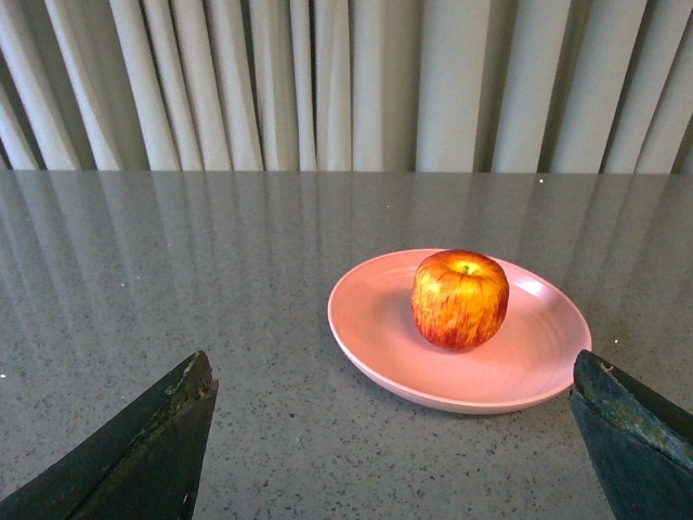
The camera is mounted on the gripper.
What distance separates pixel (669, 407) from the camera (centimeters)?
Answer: Close to 7.7 cm.
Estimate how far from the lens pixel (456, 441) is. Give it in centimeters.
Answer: Estimated at 26.0 cm.
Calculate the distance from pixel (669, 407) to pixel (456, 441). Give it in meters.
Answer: 0.200 m
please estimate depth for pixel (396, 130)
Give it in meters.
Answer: Looks like 0.704 m.
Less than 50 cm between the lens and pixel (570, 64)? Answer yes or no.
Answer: no
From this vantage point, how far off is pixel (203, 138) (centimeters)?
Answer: It's roughly 69.0 cm from the lens.
